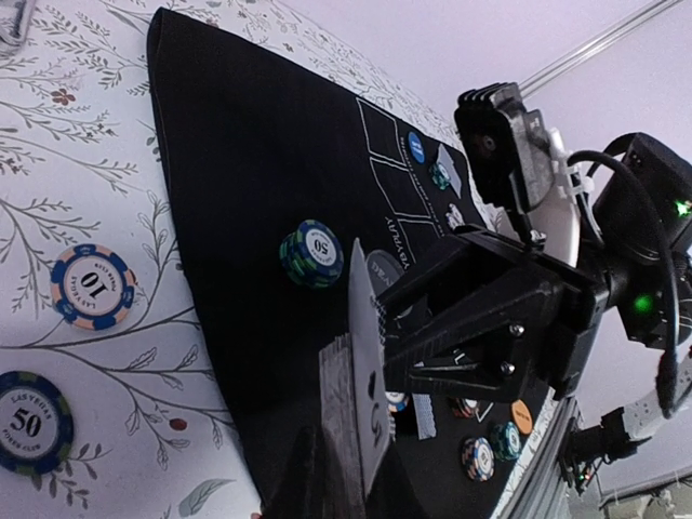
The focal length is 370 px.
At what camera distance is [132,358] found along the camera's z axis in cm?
13.7

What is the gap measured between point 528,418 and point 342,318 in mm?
325

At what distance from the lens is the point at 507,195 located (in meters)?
0.157

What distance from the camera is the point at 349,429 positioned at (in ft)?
0.261

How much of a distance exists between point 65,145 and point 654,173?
30.7 centimetres

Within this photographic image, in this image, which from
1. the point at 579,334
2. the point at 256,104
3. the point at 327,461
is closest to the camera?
the point at 327,461

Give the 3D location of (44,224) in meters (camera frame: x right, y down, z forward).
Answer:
(-0.134, -0.014, 0.129)

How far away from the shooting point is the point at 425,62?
0.671m

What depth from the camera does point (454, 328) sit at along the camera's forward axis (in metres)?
0.136

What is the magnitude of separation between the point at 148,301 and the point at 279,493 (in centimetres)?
12.5

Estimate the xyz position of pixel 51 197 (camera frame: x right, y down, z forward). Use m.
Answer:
(-0.138, -0.027, 0.135)

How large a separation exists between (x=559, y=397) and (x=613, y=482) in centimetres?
85.5

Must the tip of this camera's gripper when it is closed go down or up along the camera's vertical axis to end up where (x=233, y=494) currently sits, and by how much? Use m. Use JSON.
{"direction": "down", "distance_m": 0.057}

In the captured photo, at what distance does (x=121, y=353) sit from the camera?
0.443 ft

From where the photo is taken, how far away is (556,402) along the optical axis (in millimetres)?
569

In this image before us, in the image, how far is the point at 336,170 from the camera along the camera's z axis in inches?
12.92

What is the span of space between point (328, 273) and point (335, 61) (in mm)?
397

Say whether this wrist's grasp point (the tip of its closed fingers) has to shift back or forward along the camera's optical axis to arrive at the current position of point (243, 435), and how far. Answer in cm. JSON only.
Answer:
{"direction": "forward", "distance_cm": 6.3}

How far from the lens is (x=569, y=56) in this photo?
0.720 m

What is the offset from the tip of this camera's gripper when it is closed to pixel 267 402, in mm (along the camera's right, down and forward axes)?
(-39, 24, 82)

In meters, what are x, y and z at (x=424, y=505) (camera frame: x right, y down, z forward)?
(0.058, 0.177, 0.215)

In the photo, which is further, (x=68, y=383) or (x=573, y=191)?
(x=573, y=191)

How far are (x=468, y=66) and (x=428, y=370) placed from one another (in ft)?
2.533

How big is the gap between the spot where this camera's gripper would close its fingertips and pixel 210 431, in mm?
86

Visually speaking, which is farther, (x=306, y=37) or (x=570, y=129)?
(x=570, y=129)

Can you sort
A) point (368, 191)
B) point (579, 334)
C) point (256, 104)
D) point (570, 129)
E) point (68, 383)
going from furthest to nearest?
point (570, 129), point (368, 191), point (256, 104), point (579, 334), point (68, 383)

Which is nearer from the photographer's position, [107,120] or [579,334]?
[579,334]
